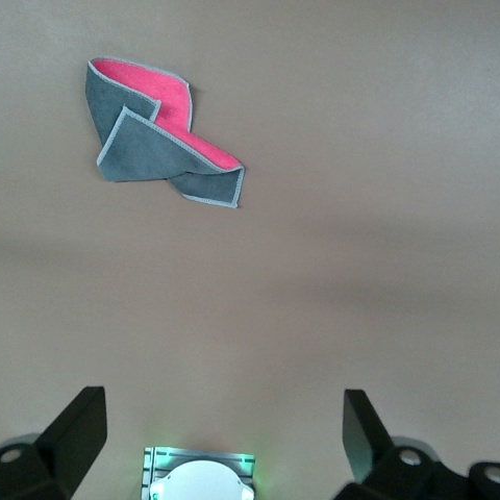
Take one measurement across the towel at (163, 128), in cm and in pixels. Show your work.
True size ≈ 13.3 cm
Edge pixels: (152, 179), (176, 76)
Size in the image = √((176 − 152)² + (179 − 76)²) = 106 px
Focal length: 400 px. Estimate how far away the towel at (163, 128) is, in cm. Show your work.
Distance from the camera = focal length × true size ÷ size in the image = 400 × 13.3 ÷ 106 = 50.2 cm
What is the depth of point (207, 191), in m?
0.554
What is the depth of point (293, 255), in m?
0.595
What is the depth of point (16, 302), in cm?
59.8
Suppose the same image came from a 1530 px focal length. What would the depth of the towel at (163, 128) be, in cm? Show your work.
Distance from the camera = focal length × true size ÷ size in the image = 1530 × 13.3 ÷ 106 = 192.0 cm
